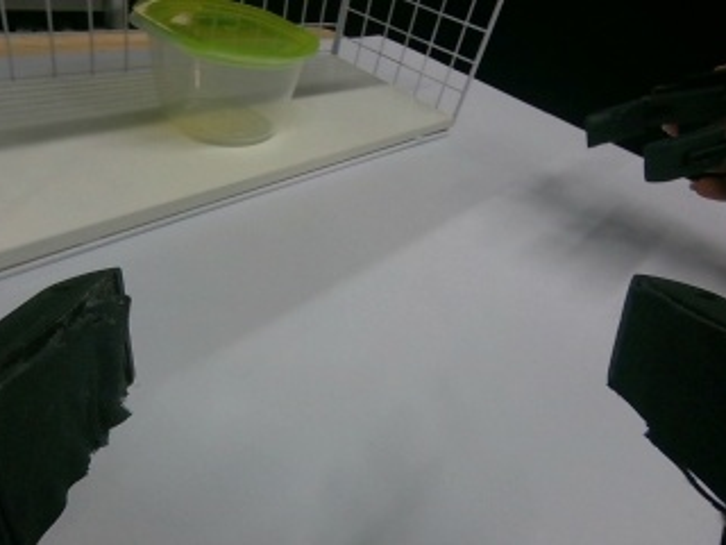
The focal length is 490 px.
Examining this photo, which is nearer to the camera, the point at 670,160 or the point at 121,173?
the point at 121,173

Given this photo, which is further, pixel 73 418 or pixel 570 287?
pixel 570 287

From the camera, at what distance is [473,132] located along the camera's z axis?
1.580 ft

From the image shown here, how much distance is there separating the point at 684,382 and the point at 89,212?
0.231 m

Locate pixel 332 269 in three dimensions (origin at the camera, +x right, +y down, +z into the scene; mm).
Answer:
(-17, -2, 262)

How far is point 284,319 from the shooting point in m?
0.224

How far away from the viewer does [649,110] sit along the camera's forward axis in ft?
1.193

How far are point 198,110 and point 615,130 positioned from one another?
0.294 m

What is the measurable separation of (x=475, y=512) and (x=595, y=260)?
23.0 centimetres

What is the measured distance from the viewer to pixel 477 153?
0.443 metres

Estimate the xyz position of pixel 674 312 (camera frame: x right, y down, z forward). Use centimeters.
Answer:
(4.9, 0.6, 8.1)

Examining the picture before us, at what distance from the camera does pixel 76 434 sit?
2.62 inches

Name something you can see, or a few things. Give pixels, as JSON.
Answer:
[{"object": "green lid", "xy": [232, 37]}]

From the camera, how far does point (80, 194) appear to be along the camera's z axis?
0.746 ft

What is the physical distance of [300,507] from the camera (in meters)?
0.160

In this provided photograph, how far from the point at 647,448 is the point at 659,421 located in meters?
0.171

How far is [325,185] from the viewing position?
0.327 metres

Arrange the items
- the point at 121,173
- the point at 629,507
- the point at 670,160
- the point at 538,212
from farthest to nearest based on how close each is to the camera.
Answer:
the point at 538,212 → the point at 670,160 → the point at 121,173 → the point at 629,507
